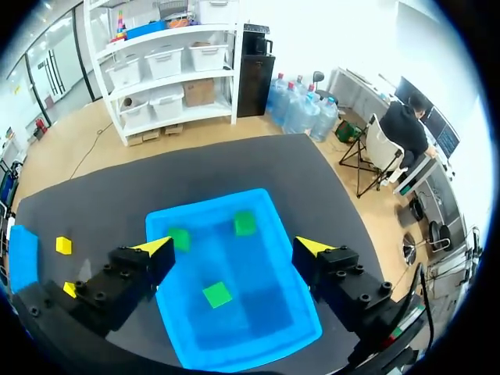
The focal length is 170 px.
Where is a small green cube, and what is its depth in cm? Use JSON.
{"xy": [245, 226], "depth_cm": 23.6}
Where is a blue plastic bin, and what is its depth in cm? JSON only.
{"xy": [268, 320], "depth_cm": 18.0}
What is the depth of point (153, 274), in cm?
7.8
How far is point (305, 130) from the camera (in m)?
1.401
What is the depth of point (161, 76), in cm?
99.2
